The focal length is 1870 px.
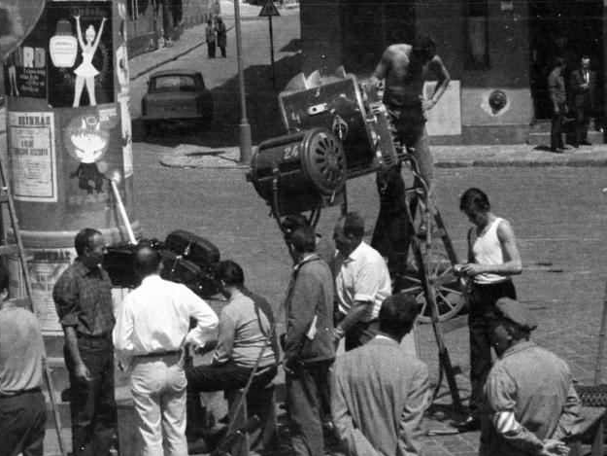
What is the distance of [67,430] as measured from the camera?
14.4 m

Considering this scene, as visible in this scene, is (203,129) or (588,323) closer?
(588,323)

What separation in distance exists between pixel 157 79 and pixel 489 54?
8.22 metres

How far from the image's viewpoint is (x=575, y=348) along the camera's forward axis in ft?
56.1

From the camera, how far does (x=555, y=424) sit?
1002cm

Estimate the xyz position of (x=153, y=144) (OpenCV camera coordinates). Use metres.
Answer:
(-3.08, -1.72, 38.47)

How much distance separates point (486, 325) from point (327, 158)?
186 centimetres

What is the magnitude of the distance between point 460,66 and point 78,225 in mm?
21653

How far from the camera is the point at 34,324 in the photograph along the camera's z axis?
11.3 meters

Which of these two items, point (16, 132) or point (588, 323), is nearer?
point (16, 132)

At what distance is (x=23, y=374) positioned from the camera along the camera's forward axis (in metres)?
11.1

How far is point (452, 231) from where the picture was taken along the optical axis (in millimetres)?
24507

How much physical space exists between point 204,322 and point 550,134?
23.7 m

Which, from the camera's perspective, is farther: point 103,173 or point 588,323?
point 588,323

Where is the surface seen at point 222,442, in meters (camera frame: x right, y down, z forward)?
(-0.41, 1.11, 9.63)

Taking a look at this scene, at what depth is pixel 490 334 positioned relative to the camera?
10655 mm

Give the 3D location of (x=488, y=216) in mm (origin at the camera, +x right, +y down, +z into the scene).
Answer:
(1370, -84, 14117)

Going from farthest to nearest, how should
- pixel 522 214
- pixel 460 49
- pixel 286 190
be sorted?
1. pixel 460 49
2. pixel 522 214
3. pixel 286 190

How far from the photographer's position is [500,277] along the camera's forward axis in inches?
552

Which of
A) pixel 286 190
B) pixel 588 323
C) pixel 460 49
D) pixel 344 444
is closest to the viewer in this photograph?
pixel 344 444

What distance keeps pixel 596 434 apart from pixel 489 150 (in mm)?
23116

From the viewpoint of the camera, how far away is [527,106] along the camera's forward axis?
35.7 meters

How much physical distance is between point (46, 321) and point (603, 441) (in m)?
4.76
